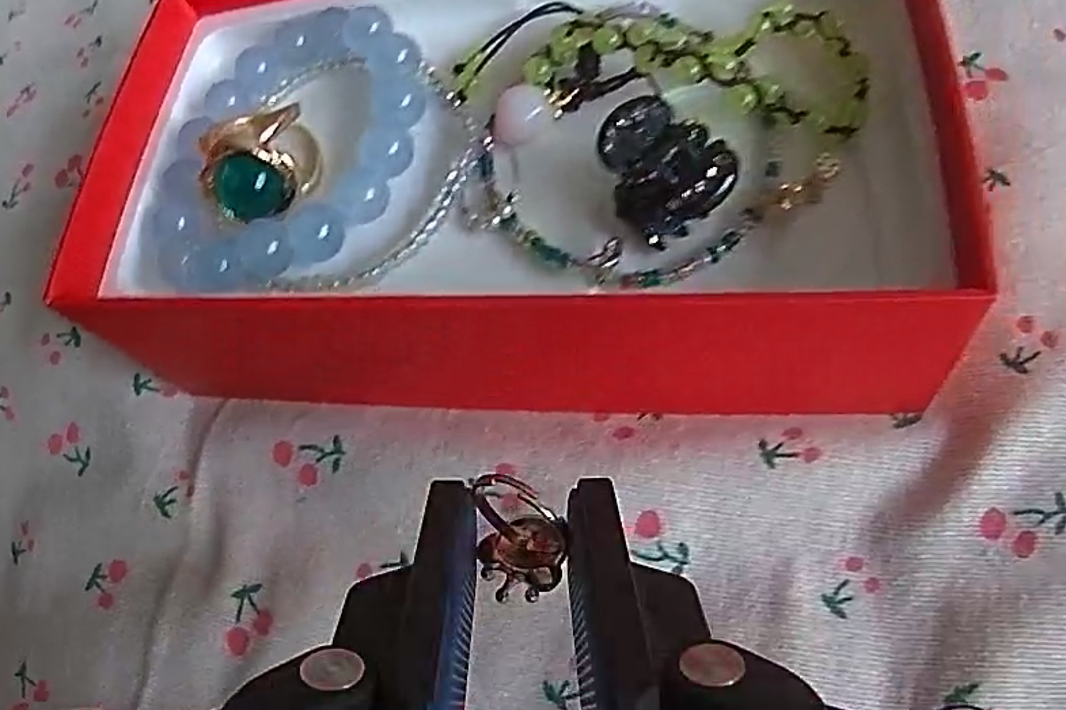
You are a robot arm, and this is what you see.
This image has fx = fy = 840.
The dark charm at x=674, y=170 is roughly 1 in across.
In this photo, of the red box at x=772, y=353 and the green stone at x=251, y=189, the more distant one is the green stone.
